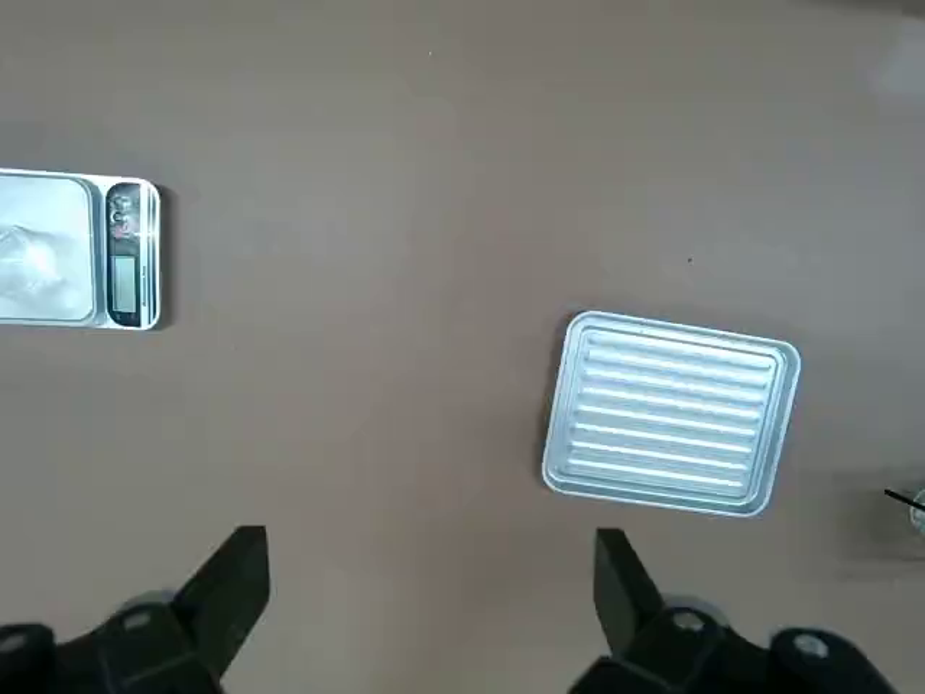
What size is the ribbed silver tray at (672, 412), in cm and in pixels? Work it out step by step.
Actual size ~ 25.7 cm
Opposite edges: (555, 397), (784, 435)
Apparent size = sqrt((784 - 555)**2 + (435 - 397)**2) = 232 px
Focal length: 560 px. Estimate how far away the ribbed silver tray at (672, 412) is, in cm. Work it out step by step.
Distance from the camera = focal length * actual size / apparent size = 560 * 25.7 / 232 = 62.0 cm
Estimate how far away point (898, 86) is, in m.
0.572
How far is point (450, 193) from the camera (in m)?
0.571
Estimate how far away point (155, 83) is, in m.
0.547
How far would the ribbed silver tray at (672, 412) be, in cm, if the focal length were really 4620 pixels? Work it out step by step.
Distance from the camera = focal length * actual size / apparent size = 4620 * 25.7 / 232 = 511.8 cm
